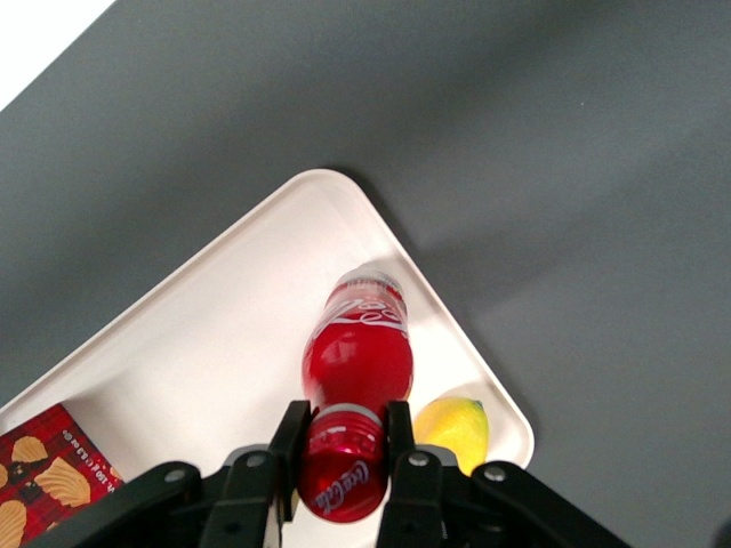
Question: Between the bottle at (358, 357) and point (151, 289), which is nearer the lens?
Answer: bottle at (358, 357)

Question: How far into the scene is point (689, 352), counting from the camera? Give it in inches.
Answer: 12.0

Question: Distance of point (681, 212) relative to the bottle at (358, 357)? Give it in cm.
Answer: 25.4

